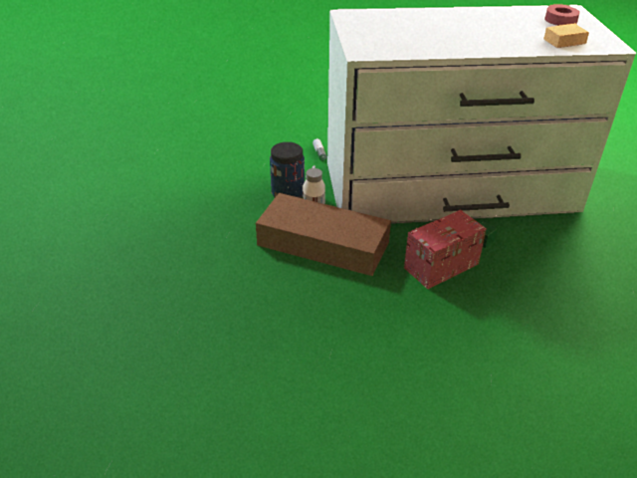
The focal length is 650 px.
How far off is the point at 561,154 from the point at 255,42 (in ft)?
3.55

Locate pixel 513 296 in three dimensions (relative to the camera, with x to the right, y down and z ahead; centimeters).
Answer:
(33.9, 9.9, 110.9)

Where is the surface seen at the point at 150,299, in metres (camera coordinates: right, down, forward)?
(-0.282, 0.101, 1.101)

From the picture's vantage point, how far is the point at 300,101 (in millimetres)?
1658

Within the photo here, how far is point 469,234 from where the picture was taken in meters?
1.11

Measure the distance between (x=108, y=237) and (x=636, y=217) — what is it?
1.04m

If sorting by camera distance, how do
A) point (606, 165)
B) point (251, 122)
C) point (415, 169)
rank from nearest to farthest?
1. point (415, 169)
2. point (606, 165)
3. point (251, 122)

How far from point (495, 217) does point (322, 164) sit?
39.3 centimetres

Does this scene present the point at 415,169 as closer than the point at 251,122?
Yes

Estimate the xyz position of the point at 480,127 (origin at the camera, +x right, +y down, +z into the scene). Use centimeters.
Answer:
(28.7, -19.7, 113.3)

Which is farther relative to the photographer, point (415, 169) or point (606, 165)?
point (606, 165)

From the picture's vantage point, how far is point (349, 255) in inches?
44.77

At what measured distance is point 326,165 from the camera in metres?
1.43

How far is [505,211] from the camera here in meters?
1.26

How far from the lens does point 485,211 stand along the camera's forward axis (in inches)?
49.46

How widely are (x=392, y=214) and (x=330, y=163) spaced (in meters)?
0.21

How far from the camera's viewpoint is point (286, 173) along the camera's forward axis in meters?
1.27

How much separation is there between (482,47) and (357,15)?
24.8cm

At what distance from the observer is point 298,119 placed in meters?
1.59

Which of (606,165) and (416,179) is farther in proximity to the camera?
(606,165)

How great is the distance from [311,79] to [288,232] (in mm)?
732

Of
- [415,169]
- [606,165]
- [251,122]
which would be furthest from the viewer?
[251,122]

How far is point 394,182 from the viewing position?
1189 millimetres
